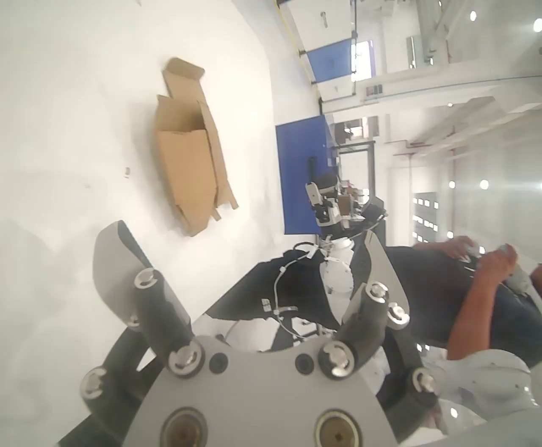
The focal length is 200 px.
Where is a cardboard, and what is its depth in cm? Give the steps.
Pixel: (187, 134)
Edge pixels: (169, 61), (208, 220)
Apparent span = √((208 − 169)² + (220 − 61)²) = 164 px
Real span ≈ 21.3 cm
Distance = focal length × real span / apparent span = 200 × 21.3 / 164 = 26.0 cm
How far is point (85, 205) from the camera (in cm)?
17.1
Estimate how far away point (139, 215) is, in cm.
21.9
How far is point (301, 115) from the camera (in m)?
4.08
